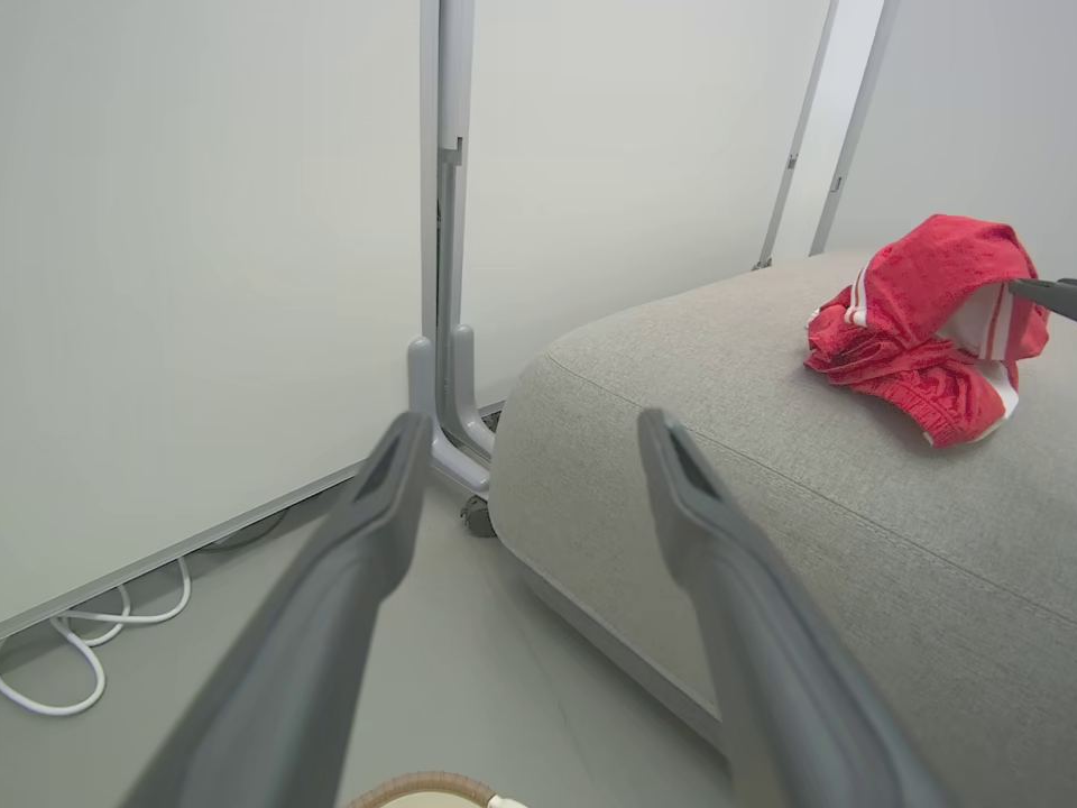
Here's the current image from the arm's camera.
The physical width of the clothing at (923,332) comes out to 12.2 cm.
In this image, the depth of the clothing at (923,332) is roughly 38.9 cm.
